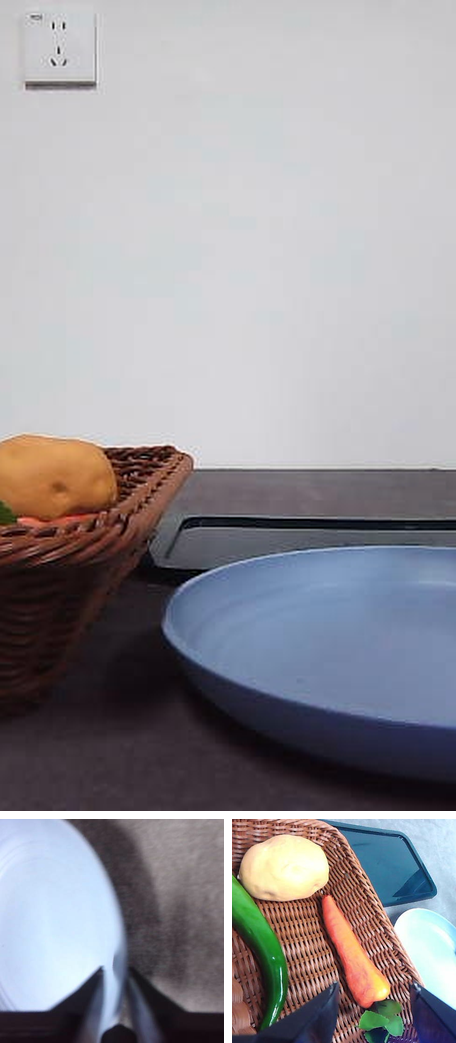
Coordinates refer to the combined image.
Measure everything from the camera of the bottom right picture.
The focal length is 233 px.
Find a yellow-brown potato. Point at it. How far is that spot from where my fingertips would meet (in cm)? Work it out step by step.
Where the fingertips would meet: at (374, 989), depth ~ 13.3 cm
Yellow-brown potato: at (284, 868), depth ~ 22.8 cm
Forward = object depth - fingertip depth = 22.8 - 13.3 = 9.5 cm
Right of the fingertips ~ -8.8 cm
Down from the fingertips ~ -10.0 cm
Distance = sqrt(forward**2 + right**2 + down**2) = sqrt(9.5**2 + (-8.8)**2 + (-10.0)**2) = 16.4 cm
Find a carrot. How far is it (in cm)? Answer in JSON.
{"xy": [353, 955], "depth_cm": 26.0}
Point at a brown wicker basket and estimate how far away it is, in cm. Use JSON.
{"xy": [376, 929], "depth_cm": 28.9}
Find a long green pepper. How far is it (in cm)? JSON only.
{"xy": [253, 937], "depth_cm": 21.5}
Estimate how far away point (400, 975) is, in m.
0.28
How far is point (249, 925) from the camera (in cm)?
21.3
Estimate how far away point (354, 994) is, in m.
0.25
